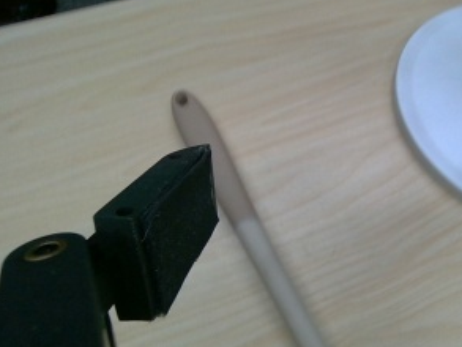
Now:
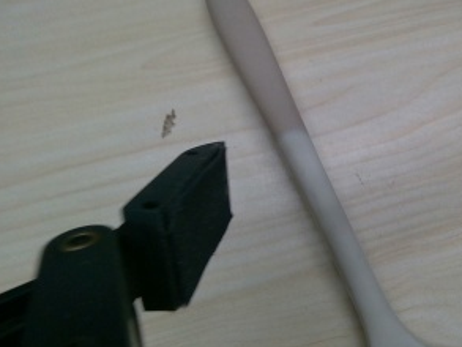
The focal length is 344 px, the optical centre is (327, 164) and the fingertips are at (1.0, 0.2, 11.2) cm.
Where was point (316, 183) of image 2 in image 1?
[266, 261]
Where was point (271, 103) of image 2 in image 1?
[228, 198]
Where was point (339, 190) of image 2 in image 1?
[289, 263]
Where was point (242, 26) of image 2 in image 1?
[202, 134]
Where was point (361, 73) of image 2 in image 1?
[303, 161]
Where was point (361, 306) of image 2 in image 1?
out of view
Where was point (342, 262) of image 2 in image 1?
[292, 324]
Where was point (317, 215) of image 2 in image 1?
[269, 285]
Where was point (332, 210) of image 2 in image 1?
[280, 282]
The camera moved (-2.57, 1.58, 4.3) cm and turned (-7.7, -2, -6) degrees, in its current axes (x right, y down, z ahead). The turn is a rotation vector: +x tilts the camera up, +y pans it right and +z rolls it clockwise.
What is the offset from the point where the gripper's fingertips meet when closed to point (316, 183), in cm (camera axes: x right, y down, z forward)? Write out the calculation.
Match in image 1: (266, 261)
Lens distortion: small
With the camera's turn undone = (266, 261) rotated by (7.7, 2, 6) degrees = (273, 206)
Shift in x = 273 - 316 = -43 px
Pixels from centre = 273 - 327 = -54 px
Depth = (focal length * move right - pixels from centre * move ahead) / shift = (344 * (-2.57) - (-54) * 4.3) / (-43) = (-884.08 - (-232.2)) / (-43) = -651.88 / (-43) = 15.2 cm
Right of the camera = (x - centre x) * depth / focal length = (316 - 327) * 15.2 / 344 = -0.5 cm
Down from the camera = (y - centre y) * depth / focal length = (183 - 164) * 15.2 / 344 = 0.8 cm
From the fingertips = (right, down, depth) - fingertips = (-0.5, 0.8, 15.2) - (1.0, 0.2, 11.2) = (-1.5, 0.6, 4.0) cm
Is that point where the fingertips would close? no
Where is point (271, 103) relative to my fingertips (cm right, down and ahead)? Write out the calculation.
Match in image 1: (228, 198)
Lens distortion: small
With the camera's turn undone = (228, 198) rotated by (7.7, 2, 6) degrees = (241, 142)
Shift in y = 142 - 103 = 39 px
Pixels from centre = 142 - 164 = -22 px
Depth = (focal length * move down - pixels from centre * move ahead) / shift = (344 * 1.58 - (-22) * 4.3) / 39 = (543.52 - (-94.6)) / 39 = 638.12 / 39 = 16.4 cm
Right of the camera = (x - centre x) * depth / focal length = (271 - 327) * 16.4 / 344 = -2.7 cm
Down from the camera = (y - centre y) * depth / focal length = (103 - 164) * 16.4 / 344 = -2.9 cm
From the fingertips = (right, down, depth) - fingertips = (-2.7, -2.9, 16.4) - (1.0, 0.2, 11.2) = (-3.7, -3.1, 5.2) cm
Is that point where the fingertips would close? no
